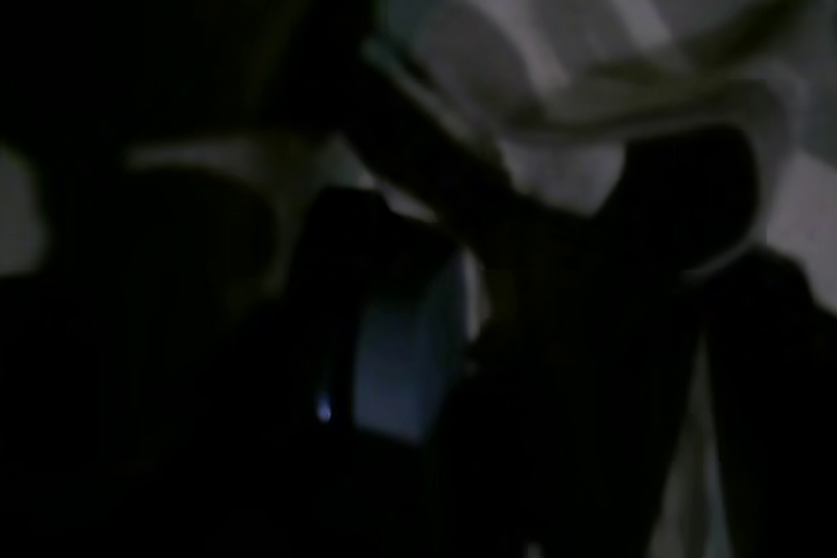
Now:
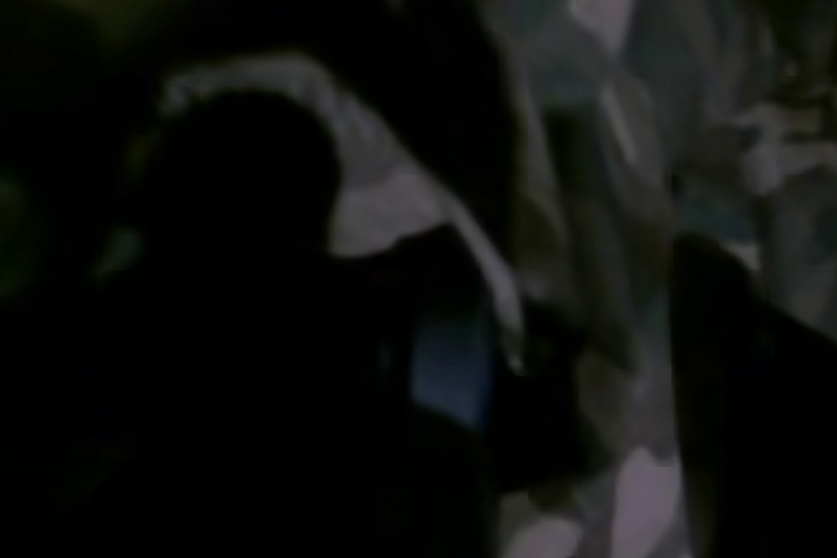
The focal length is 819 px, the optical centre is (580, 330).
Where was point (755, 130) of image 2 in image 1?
out of view
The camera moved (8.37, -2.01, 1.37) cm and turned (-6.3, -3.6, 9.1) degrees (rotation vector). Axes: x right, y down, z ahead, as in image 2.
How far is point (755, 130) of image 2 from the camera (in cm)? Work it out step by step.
Match in image 1: out of view, so can't triangulate
Depth ≈ 22.7 cm
